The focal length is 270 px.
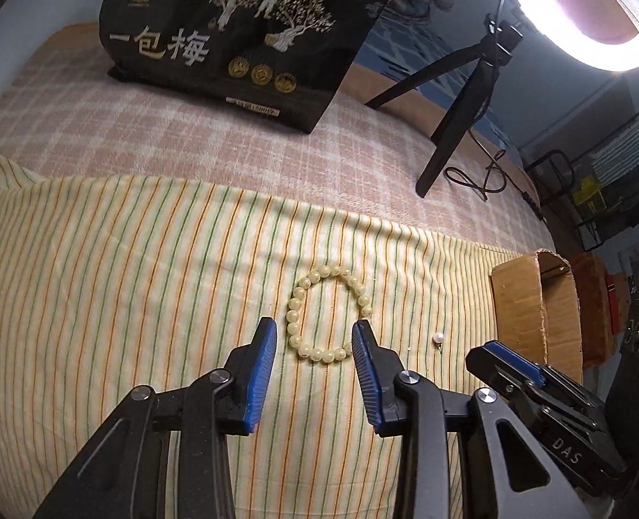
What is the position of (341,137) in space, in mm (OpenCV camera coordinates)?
(21, -115, 235)

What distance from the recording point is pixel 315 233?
183 mm

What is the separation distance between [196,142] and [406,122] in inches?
10.05

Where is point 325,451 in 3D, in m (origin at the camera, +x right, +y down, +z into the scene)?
(0.005, 0.120, 0.135)

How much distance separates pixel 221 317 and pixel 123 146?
5.83 inches

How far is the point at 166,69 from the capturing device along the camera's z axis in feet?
0.504

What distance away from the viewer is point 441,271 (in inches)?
8.62

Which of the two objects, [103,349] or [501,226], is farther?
[501,226]

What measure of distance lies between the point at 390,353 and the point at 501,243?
30.2 cm

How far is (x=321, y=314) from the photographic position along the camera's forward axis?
0.167 metres

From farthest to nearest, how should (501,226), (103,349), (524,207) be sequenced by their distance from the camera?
(524,207) → (501,226) → (103,349)

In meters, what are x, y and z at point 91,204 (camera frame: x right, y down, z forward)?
(-0.148, -0.036, 0.124)

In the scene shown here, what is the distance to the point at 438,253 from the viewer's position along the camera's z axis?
22.2cm

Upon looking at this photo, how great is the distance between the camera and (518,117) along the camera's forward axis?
1.306 m

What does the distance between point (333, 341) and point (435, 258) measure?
12.0 centimetres

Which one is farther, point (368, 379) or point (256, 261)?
point (256, 261)

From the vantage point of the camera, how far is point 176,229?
0.146 metres

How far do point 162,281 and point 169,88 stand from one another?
0.582 ft

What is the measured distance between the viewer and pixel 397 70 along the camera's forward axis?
403mm

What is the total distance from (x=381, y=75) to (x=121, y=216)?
0.382 m

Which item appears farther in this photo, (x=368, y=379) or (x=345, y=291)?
(x=345, y=291)

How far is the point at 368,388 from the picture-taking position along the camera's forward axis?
0.251 feet

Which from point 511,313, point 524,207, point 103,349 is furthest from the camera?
point 524,207
